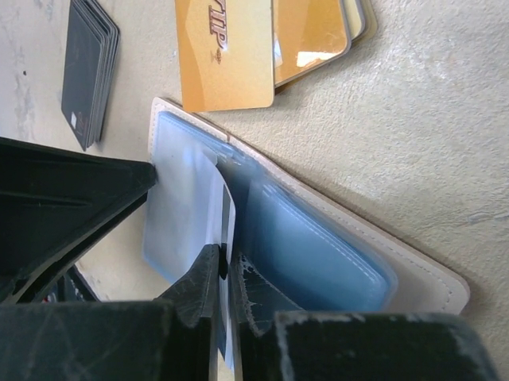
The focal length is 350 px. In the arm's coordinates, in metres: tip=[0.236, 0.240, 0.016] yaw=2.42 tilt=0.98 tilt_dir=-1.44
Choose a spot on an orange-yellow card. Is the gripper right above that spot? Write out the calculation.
Orange-yellow card: pixel (312, 36)
Going straight down, the gripper lands at: (248, 248)
Error right in the image ~ 0.039 m
Error up in the image ~ 0.082 m
Image right, in the arm's axes = (cos(yaw), sin(yaw)) = (cos(2.42), sin(2.42)) = (-0.751, 0.661)
Image up, in the arm's axes = (-sin(yaw), cos(yaw)) = (-0.661, -0.751)
Move = error right * image right + error up * image up = 0.039 * (-0.751, 0.661) + 0.082 * (-0.661, -0.751) = (-0.083, -0.036) m
New position = tip + move = (0.236, 0.240) + (-0.083, -0.036) = (0.153, 0.204) m
Distance to move = sqrt((-0.083)**2 + (-0.036)**2) = 0.090 m
Lined up (within 0.02 m)? 0.090 >= 0.02, so no
